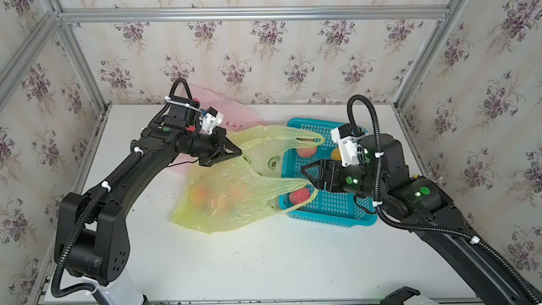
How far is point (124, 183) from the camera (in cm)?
50.6
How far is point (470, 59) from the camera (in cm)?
92.8
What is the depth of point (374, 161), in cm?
54.2
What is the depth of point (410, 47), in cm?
108.1
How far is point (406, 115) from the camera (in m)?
1.252
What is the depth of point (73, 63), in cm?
105.3
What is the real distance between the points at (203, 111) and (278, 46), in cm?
43.0
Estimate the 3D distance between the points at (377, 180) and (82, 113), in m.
1.009
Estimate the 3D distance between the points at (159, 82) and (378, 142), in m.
0.874
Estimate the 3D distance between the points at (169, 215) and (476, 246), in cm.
72.7
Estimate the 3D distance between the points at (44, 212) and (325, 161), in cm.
81.1
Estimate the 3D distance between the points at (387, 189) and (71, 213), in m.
0.512
